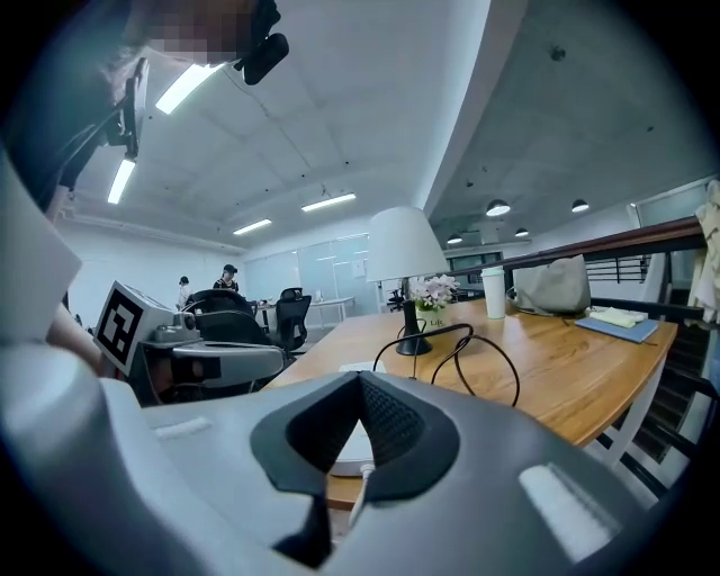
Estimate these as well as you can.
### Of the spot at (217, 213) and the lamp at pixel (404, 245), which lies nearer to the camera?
the lamp at pixel (404, 245)

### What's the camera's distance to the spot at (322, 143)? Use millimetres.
about 2517 millimetres

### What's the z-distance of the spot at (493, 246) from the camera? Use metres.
about 5.132 metres

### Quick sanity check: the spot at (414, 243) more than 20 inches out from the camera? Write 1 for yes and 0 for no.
0

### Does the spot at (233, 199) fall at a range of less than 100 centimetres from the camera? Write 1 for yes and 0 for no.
0

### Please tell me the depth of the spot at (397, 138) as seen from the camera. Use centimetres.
about 253.3 centimetres

